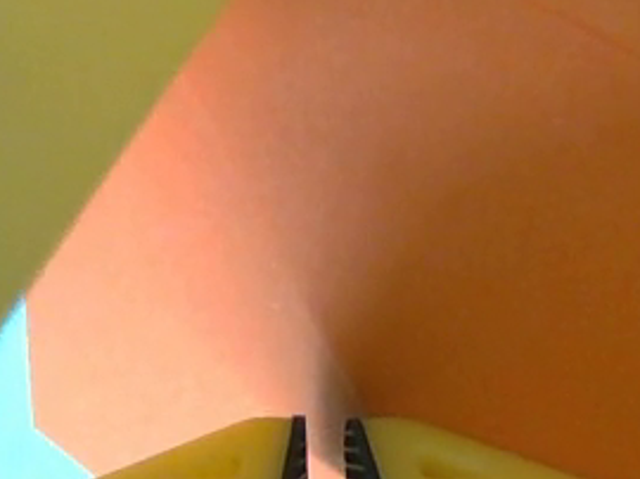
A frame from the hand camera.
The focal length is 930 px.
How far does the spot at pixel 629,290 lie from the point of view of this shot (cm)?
The camera is 6.6 cm from the spot at pixel 629,290.

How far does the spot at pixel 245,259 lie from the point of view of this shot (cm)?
The camera is 9.2 cm from the spot at pixel 245,259.

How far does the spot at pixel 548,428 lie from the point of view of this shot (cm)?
The camera is 7.8 cm from the spot at pixel 548,428.

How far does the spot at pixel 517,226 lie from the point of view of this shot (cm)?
The camera is 6.9 cm from the spot at pixel 517,226.

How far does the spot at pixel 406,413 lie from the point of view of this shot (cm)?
The camera is 8.9 cm from the spot at pixel 406,413.

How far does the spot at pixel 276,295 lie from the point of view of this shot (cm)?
The camera is 9.2 cm from the spot at pixel 276,295.

